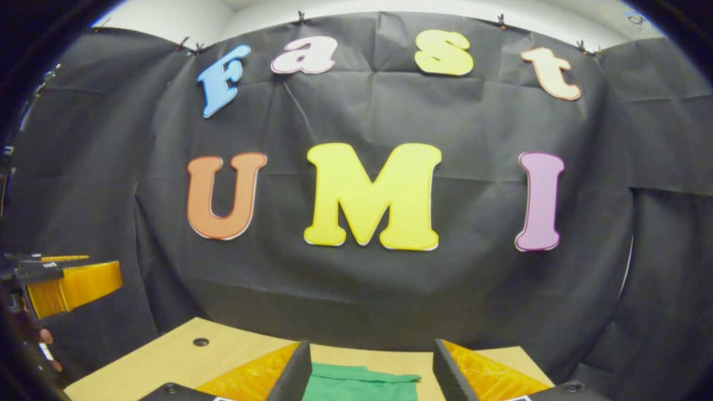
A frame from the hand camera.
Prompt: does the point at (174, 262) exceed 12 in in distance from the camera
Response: yes

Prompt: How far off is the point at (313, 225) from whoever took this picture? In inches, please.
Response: 26.2 in

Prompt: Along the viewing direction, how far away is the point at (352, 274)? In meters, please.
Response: 0.632 m

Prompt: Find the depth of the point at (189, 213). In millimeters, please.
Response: 697 mm

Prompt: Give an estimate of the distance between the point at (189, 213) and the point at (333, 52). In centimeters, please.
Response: 77.2 cm

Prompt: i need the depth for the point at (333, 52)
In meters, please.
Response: 0.759 m

